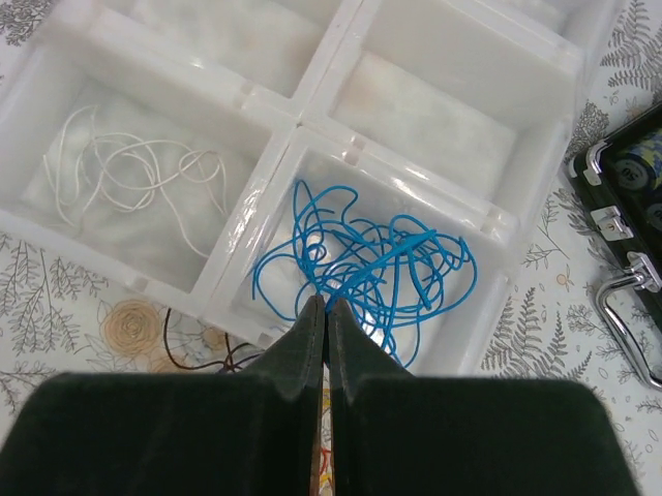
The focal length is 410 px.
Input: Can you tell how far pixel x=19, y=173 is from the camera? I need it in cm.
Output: about 26.3 centimeters
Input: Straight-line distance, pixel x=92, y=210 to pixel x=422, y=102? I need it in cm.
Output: about 25.8 centimeters
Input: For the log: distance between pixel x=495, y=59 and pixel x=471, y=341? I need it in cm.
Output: about 18.7 centimeters
